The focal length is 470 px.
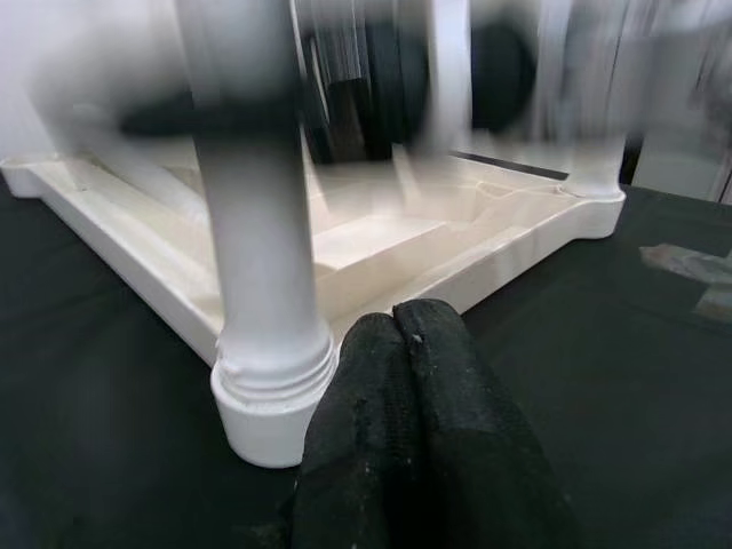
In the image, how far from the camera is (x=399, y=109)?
5.39 inches

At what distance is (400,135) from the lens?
0.465 feet

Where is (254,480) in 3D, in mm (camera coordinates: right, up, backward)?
(-49, -87, -198)

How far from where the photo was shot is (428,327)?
0.081m

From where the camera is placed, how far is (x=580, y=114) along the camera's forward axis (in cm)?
15.5

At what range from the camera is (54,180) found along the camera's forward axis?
0.426 metres

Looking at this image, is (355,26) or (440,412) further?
(355,26)

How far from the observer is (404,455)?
61 millimetres

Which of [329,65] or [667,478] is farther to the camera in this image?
[667,478]

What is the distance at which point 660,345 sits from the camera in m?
0.274

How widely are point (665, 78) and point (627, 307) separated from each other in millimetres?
199

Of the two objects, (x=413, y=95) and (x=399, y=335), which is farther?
(x=413, y=95)

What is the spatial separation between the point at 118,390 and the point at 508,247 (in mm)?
250

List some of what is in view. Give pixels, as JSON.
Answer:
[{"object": "black cloth", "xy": [92, 435]}]

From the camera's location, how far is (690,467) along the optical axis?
20.0 cm

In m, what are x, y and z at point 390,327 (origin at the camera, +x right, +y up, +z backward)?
(0.004, -0.009, -0.085)

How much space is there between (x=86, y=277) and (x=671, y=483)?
38.0cm

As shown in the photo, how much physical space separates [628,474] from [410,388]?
177 mm
